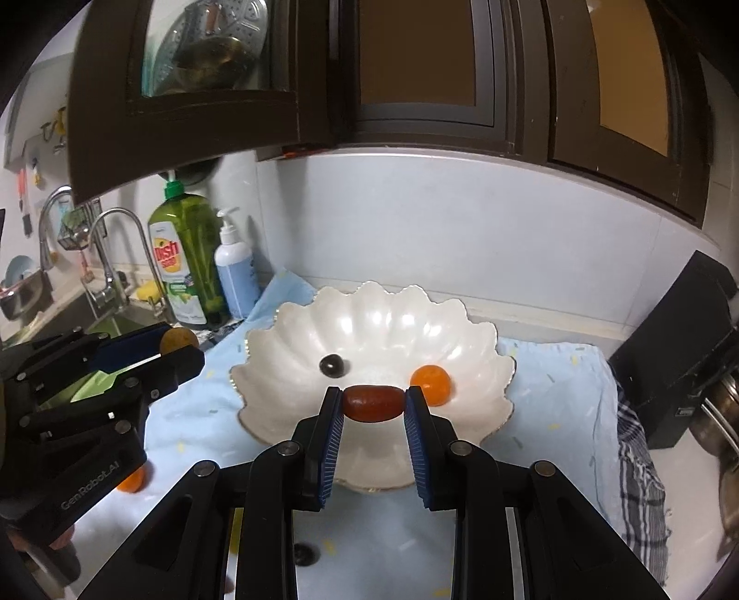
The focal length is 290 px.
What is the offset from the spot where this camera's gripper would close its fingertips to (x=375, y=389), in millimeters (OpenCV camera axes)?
(0, -6, -9)

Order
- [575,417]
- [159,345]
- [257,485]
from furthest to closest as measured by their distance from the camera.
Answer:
1. [575,417]
2. [159,345]
3. [257,485]

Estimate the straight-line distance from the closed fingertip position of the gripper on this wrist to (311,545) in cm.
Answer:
16.3

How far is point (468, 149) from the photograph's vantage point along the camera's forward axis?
0.34 meters

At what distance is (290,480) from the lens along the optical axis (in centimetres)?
6.5

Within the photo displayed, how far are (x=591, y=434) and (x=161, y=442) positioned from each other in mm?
493

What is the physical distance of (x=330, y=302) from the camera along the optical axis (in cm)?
37.8

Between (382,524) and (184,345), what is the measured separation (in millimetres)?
201

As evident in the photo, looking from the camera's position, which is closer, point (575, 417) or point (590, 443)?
point (590, 443)

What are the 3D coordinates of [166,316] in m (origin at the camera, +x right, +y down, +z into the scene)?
(-0.407, -0.003, 0.454)

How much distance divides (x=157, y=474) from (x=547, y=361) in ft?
1.61

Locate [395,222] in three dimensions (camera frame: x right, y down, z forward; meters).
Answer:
(0.028, -0.123, 0.351)

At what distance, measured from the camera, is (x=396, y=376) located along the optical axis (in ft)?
1.08

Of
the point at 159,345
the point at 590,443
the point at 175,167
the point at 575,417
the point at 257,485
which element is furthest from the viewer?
the point at 575,417

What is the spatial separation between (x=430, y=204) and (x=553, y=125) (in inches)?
8.82

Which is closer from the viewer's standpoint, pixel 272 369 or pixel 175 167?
pixel 175 167

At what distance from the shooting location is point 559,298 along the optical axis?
339mm

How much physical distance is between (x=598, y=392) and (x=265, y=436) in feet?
1.22

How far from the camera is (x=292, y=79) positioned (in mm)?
246

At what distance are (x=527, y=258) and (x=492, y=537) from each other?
0.35 m

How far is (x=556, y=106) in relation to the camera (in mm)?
246

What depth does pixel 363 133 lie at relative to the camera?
409 mm

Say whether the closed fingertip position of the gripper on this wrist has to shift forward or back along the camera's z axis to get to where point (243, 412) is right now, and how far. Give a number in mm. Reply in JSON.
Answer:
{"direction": "forward", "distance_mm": 84}

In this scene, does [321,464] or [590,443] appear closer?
[321,464]

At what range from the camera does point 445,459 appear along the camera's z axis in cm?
7.3

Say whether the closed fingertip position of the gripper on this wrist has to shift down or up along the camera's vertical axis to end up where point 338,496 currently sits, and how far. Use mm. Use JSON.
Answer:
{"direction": "down", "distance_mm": 120}

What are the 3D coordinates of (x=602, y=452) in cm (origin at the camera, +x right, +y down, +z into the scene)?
(25.6, 15.0, 21.5)
